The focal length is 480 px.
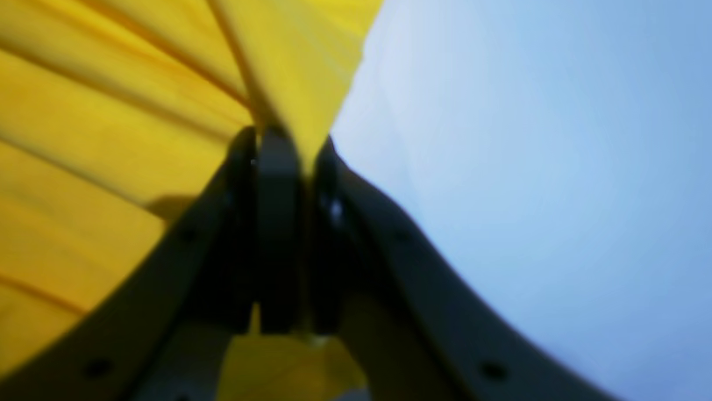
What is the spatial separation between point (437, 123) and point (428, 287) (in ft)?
0.360

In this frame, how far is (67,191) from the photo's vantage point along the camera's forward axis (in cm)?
13.3

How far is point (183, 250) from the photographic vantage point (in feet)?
0.253

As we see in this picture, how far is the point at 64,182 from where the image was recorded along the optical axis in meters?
0.133

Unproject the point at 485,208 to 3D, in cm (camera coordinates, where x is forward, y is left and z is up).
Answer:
(17.9, -4.5, -0.3)

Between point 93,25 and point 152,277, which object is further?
point 93,25

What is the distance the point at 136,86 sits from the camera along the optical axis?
0.132 meters

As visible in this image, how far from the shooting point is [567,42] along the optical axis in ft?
0.589

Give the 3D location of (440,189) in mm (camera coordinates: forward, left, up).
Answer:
(176, -29, 4)

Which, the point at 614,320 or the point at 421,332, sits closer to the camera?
the point at 421,332

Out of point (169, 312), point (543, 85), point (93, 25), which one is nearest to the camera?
point (169, 312)

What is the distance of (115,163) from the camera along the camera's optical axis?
0.441ft

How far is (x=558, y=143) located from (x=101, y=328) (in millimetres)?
166

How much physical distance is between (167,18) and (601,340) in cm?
18.8

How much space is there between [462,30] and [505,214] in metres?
0.066

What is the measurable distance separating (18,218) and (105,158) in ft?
0.106

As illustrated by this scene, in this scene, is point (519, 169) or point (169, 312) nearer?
point (169, 312)

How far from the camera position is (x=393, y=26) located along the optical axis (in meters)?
0.167

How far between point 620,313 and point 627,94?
81mm

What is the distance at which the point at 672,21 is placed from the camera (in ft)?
0.610

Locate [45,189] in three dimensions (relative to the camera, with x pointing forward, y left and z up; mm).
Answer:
(132, 93, 3)

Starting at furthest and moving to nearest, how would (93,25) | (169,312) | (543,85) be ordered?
(543,85) > (93,25) > (169,312)

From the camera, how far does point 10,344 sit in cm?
13.2
